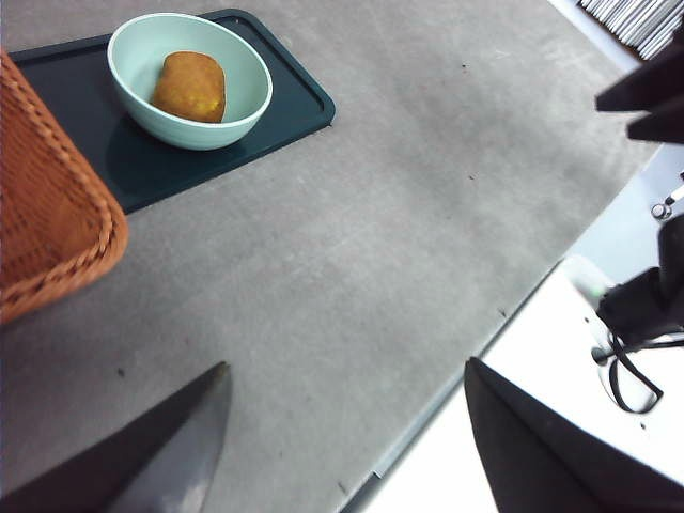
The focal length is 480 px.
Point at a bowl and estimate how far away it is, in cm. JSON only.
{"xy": [141, 43], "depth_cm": 39.0}
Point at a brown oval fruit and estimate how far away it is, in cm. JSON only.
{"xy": [190, 84], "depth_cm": 37.5}
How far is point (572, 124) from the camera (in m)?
0.677
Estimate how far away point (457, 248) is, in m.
0.471
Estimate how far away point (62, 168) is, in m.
0.291
